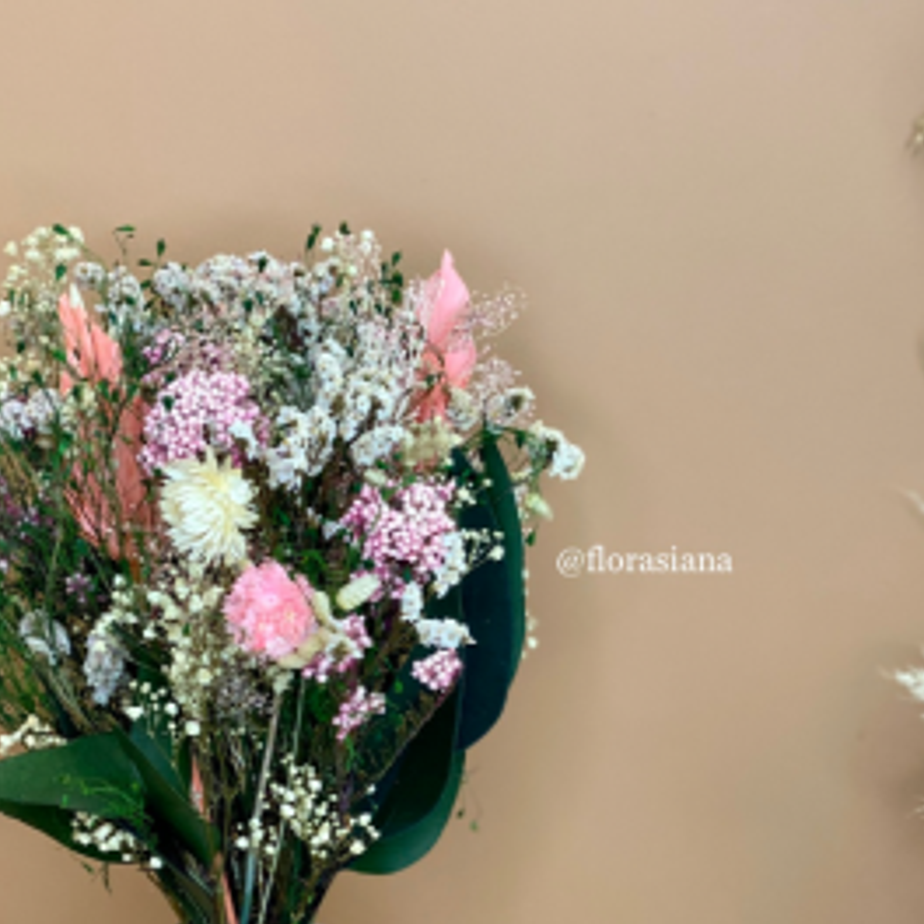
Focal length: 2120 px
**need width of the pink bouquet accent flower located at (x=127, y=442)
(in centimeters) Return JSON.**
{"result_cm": 3.4}

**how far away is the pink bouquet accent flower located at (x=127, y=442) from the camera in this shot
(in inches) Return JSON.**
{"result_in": 31.8}

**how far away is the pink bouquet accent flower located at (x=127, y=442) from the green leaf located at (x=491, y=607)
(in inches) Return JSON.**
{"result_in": 6.3}

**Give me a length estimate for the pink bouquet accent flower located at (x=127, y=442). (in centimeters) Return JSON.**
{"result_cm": 9.8}

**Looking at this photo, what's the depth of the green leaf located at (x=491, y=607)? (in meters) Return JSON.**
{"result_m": 0.861}

